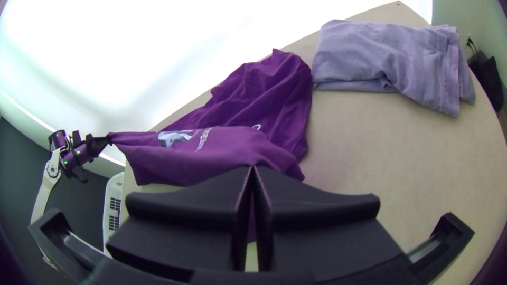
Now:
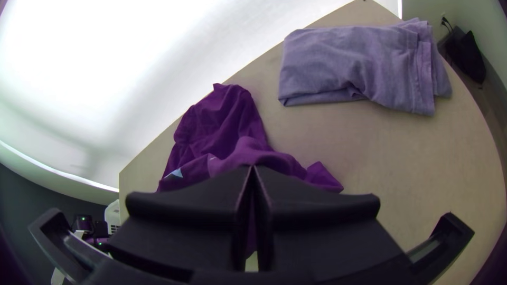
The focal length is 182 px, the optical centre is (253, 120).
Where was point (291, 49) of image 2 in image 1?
[327, 36]
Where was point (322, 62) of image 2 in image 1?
[357, 51]
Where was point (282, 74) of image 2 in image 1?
[316, 59]
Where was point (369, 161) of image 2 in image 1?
[396, 153]
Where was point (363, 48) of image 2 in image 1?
[397, 44]
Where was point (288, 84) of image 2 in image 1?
[321, 68]
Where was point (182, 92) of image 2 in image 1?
[209, 68]
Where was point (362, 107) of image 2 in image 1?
[391, 99]
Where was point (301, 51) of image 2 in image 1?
[337, 38]
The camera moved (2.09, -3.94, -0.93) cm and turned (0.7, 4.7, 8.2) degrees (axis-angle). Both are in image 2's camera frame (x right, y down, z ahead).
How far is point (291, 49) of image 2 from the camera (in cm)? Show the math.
In image 1: (327, 36)
Lens distortion: too large to triangulate
Depth ≈ 32.2 cm
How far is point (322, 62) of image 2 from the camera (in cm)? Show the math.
In image 1: (357, 51)
Lens distortion: too large to triangulate
Depth ≈ 27.7 cm
